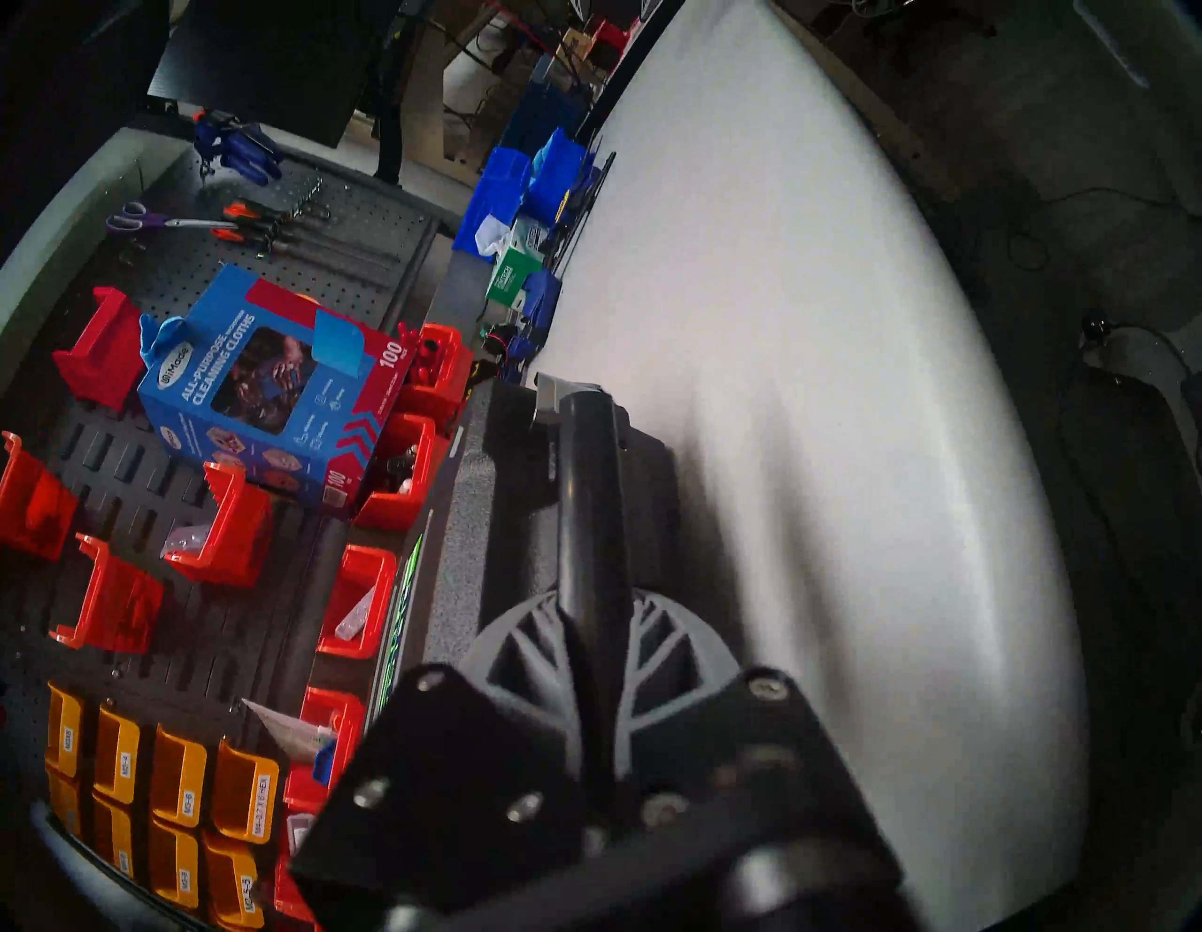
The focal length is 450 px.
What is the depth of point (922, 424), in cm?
13.5
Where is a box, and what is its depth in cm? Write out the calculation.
Location: (519, 257)
Edge pixels: (498, 301), (538, 223)
Size in pixels = √((538 − 498)² + (301 − 223)²) = 88 px
True size ≈ 15.4 cm
Distance = focal length × true size ÷ size in pixels = 450 × 15.4 ÷ 88 = 78.8 cm
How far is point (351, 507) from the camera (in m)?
0.521
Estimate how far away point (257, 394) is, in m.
0.416
